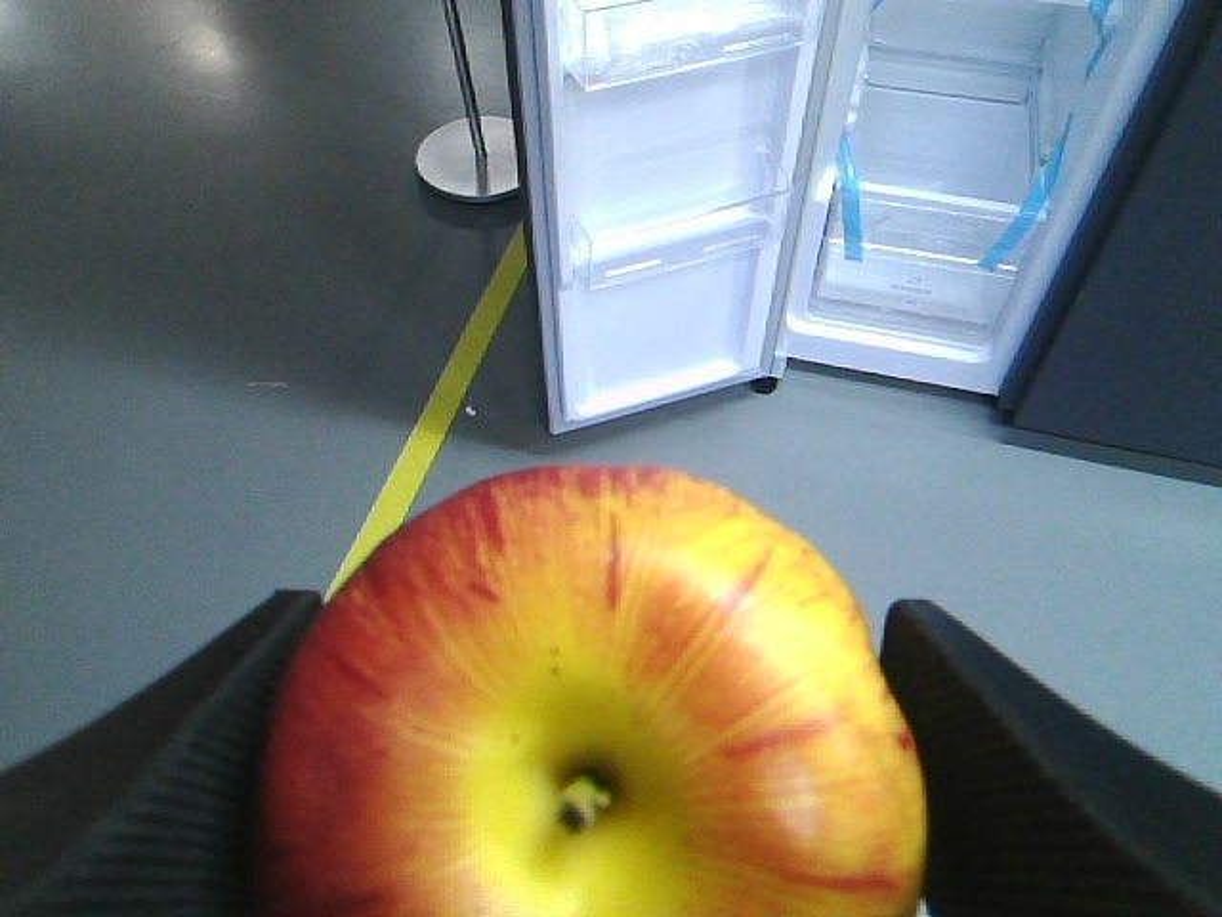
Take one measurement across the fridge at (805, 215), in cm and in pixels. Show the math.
Actual size ≈ 74.1 cm
Edges: (527, 215), (1089, 215)
Size in the image = 1089 − 527 = 562 px
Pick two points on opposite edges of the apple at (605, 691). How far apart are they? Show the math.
Actual size ≈ 6.1 cm
Edges: (279, 691), (888, 691)
Size in the image = 888 − 279 = 609 px
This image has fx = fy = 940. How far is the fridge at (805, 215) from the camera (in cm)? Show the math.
Distance = focal length × actual size ÷ size in the image = 940 × 74.1 ÷ 562 = 123.9 cm
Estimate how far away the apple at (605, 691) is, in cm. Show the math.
Distance = focal length × actual size ÷ size in the image = 940 × 6.1 ÷ 609 = 9.4 cm
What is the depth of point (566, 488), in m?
0.10
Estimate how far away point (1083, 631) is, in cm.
130.1
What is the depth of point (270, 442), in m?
1.54
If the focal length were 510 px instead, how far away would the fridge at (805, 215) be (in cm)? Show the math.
Distance = focal length × actual size ÷ size in the image = 510 × 74.1 ÷ 562 = 67.2 cm
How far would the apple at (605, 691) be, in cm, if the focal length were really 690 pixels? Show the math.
Distance = focal length × actual size ÷ size in the image = 690 × 6.1 ÷ 609 = 6.9 cm
